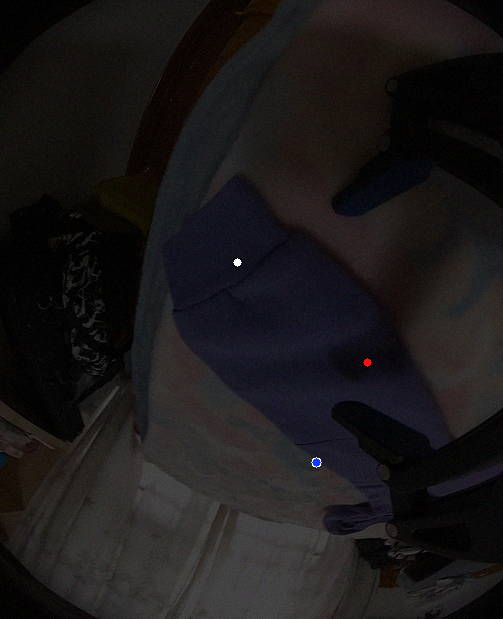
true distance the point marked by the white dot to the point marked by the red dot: 10.2 cm
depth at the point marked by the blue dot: 27.6 cm
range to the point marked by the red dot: 14.0 cm
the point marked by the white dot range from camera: 13.4 cm
